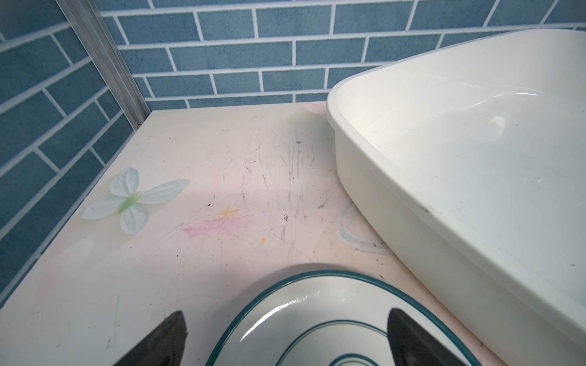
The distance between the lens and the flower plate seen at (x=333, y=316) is 15.4 centimetres.
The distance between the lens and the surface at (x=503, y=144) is 27.3 centimetres.
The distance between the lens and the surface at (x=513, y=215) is 20.0 centimetres.
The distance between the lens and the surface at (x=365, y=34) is 34.3 centimetres.
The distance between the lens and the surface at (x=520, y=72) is 33.3 centimetres.
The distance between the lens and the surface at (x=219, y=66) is 36.8 centimetres.
